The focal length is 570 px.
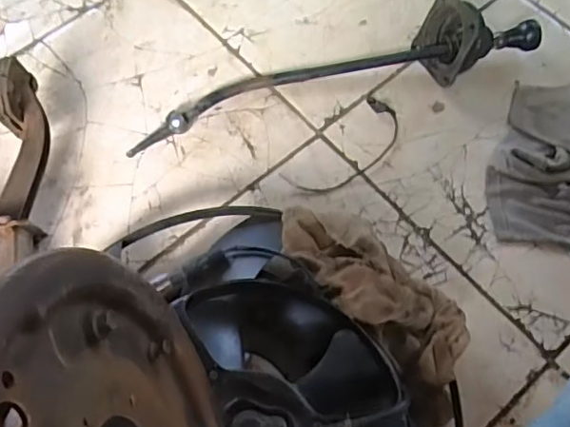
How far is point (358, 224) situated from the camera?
64.0cm

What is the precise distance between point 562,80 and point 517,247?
10.06 inches

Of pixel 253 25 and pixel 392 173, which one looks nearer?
pixel 392 173

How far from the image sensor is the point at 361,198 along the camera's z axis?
0.733 meters

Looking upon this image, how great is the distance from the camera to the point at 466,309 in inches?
26.55

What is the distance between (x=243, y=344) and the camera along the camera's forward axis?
0.592 metres

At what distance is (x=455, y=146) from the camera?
0.754 meters

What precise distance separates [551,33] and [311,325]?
0.537 metres

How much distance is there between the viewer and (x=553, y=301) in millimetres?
672

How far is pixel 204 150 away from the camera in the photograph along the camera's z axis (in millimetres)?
760

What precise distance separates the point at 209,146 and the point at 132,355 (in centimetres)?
39.5

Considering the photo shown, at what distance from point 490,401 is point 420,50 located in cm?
46.8

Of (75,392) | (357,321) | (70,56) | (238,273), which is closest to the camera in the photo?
(75,392)

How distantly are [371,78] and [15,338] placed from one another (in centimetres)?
61.8

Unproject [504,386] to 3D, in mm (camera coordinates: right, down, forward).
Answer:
(250, 197, 645)

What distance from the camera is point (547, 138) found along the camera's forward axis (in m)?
0.740

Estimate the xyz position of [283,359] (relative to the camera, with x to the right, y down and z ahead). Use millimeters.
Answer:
(-2, 150, 585)

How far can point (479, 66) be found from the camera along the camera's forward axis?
785 millimetres

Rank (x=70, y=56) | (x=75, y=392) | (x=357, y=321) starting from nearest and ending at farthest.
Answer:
(x=75, y=392) < (x=357, y=321) < (x=70, y=56)

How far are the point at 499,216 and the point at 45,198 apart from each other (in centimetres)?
58.0

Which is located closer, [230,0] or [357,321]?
[357,321]

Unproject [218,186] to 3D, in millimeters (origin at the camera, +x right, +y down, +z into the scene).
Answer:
(-87, -35, 742)

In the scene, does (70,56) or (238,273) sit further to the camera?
(70,56)
